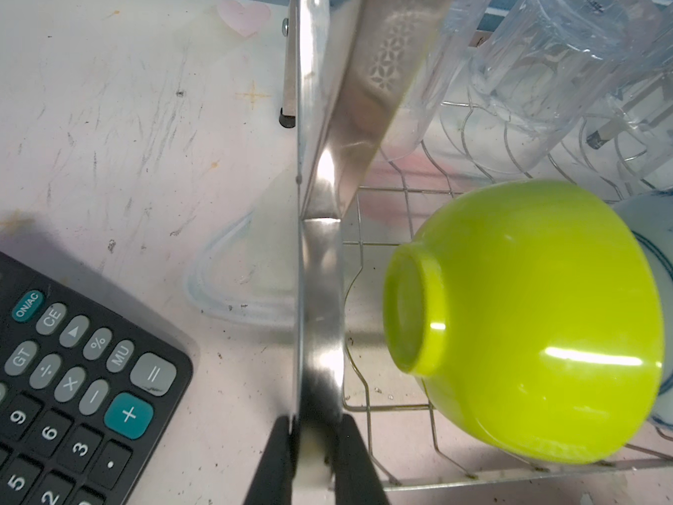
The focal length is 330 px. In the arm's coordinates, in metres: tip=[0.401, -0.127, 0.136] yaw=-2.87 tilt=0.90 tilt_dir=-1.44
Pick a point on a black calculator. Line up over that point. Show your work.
Black calculator: at (1, 375)
Where the gripper would land: (309, 430)
Error right in the picture ≈ -0.144 m
Error up in the picture ≈ 0.019 m
Picture right, in the arm's axes = (cos(yaw), sin(yaw)) = (cos(-2.87), sin(-2.87)) = (-0.963, -0.268)
Picture up, in the arm's axes = (-sin(yaw), cos(yaw)) = (0.268, -0.963)
Move = error right · picture right + error up · picture up = -0.144 · (-0.963, -0.268) + 0.019 · (0.268, -0.963) = (0.144, 0.020) m
New position = tip + move = (0.401, -0.127) + (0.144, 0.020) = (0.545, -0.107) m
Length of the move = √(0.144² + 0.020²) = 0.145 m
Lined up before the move (within 0.02 m)? 0.145 ≥ 0.02, so no
